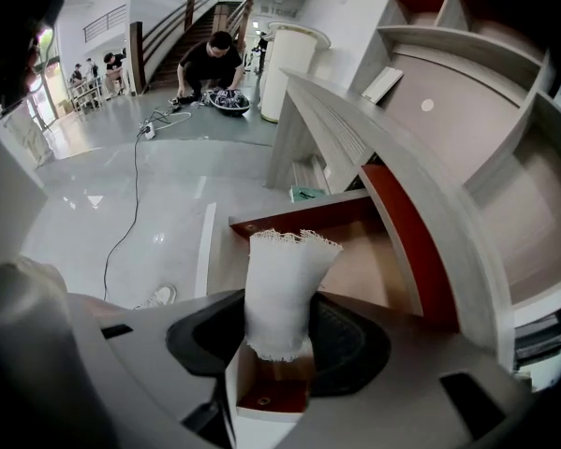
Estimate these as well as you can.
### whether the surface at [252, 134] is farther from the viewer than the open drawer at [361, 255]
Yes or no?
yes

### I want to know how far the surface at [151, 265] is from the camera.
roughly 55.3 centimetres

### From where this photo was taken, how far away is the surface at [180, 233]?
roughly 68.0 centimetres

